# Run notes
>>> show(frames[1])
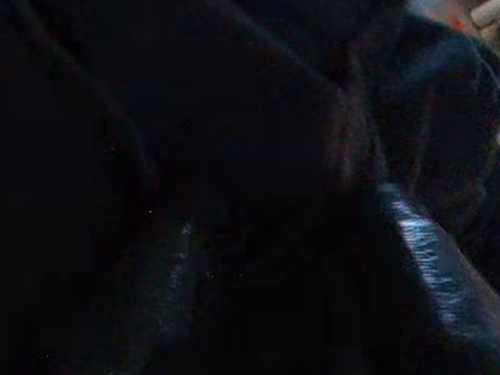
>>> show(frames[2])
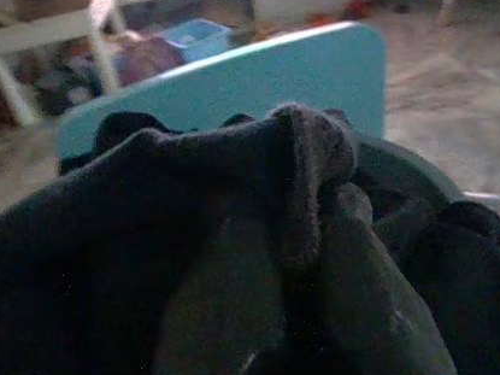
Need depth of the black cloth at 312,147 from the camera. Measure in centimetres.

8.2 cm

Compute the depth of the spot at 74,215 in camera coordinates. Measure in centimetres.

10.0 cm

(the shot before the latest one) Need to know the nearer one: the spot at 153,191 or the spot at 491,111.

the spot at 153,191

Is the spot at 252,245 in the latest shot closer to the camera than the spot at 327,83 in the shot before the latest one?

yes

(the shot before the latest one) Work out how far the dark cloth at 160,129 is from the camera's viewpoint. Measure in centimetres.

9.2 cm

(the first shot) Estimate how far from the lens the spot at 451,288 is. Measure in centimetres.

6.2 cm

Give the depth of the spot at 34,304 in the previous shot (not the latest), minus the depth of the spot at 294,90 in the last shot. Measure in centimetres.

-42.8 cm

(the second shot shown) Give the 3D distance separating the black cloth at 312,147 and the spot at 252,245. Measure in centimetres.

2.2 cm

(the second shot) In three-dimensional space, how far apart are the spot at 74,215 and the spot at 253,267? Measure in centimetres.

5.0 cm

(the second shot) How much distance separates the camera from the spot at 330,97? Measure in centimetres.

53.5 cm

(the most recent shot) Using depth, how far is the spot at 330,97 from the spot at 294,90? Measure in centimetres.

4.5 cm

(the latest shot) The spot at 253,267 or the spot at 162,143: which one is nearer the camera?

the spot at 253,267

